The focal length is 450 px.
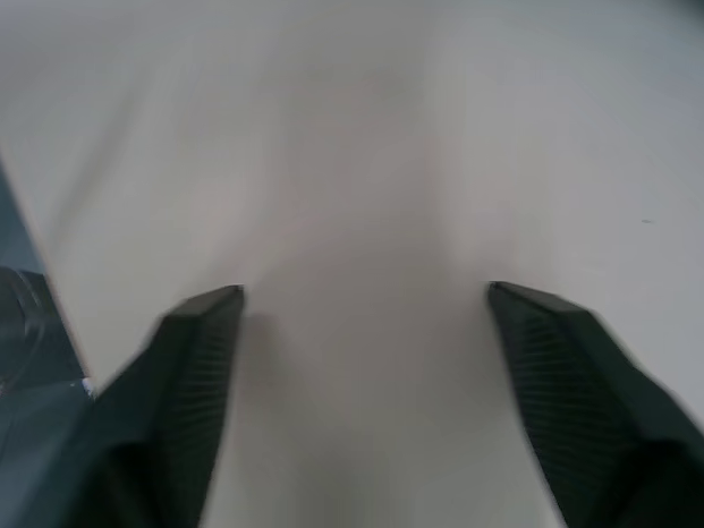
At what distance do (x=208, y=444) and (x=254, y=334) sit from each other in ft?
0.105

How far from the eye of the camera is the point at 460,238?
113 mm

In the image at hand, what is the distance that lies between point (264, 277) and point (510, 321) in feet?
0.185

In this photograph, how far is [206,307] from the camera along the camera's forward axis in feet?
0.257

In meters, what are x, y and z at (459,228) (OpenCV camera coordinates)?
(0.027, -0.009, 0.114)

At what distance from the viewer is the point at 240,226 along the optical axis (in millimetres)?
114

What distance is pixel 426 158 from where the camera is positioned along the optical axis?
0.408 feet

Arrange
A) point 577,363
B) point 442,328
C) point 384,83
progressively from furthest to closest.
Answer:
1. point 384,83
2. point 442,328
3. point 577,363

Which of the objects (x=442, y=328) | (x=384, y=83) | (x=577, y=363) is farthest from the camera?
(x=384, y=83)

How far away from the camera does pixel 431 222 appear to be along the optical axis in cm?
11.5

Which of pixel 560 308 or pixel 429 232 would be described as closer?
pixel 560 308

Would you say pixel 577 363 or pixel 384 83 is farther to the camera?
pixel 384 83

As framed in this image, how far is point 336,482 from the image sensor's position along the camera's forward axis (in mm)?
76

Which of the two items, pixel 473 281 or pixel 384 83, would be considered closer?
pixel 473 281

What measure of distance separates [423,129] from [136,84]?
92mm

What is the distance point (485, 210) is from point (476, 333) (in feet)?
0.114

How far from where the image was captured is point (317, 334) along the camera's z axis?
0.328 feet

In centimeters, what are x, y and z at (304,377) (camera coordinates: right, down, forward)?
(-1.0, 2.4, 9.3)

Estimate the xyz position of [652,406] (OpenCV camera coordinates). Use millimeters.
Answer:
(42, 20, 62)

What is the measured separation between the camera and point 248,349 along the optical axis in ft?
0.323

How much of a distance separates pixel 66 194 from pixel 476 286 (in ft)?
0.373

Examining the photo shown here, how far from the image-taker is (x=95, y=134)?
0.132 metres

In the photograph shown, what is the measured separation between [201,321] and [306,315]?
33mm
